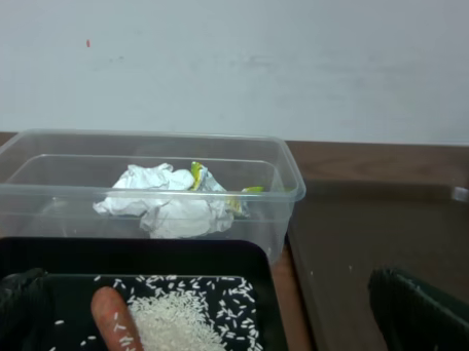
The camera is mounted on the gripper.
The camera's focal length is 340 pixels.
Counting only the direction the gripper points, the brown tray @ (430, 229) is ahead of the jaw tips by 26.7 centimeters.
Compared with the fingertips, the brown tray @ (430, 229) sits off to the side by 27.5 centimeters right.
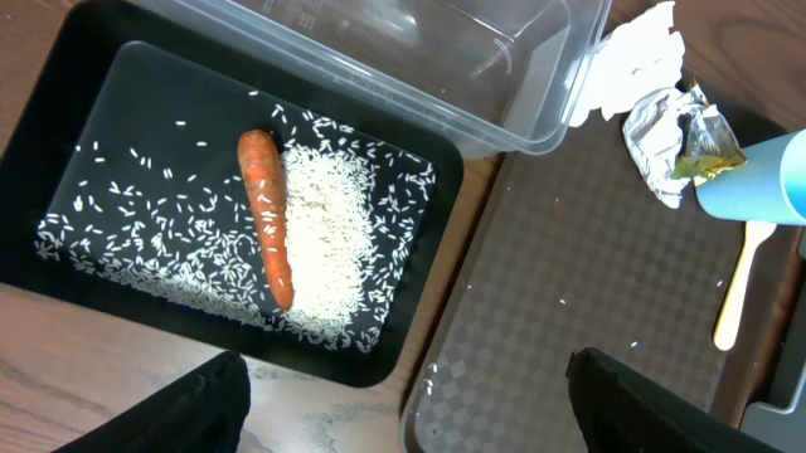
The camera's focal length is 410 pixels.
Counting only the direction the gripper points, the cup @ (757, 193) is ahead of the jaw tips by 22.7 centimeters.
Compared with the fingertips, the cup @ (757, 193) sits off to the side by 27.7 centimeters right.
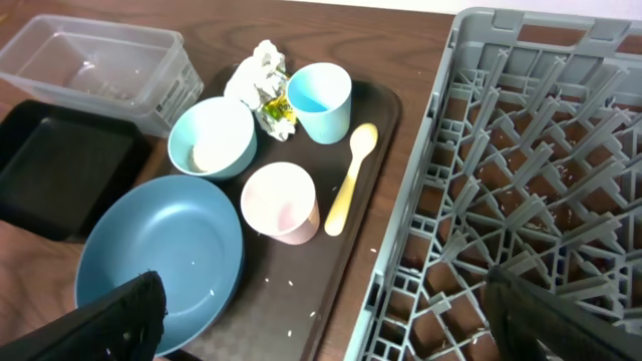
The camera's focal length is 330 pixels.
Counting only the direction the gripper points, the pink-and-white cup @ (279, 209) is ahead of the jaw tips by 27.1 centimeters.
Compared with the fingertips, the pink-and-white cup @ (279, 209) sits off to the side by 4.8 centimeters left.
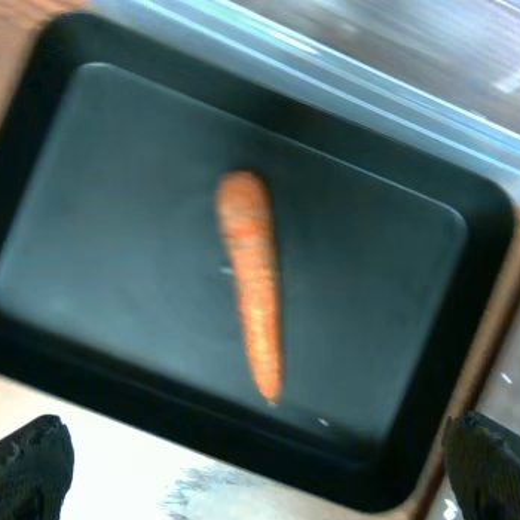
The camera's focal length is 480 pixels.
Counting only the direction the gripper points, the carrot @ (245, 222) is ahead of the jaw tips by 17.0 centimeters.
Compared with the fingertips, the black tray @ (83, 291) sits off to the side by 9.8 centimeters left.
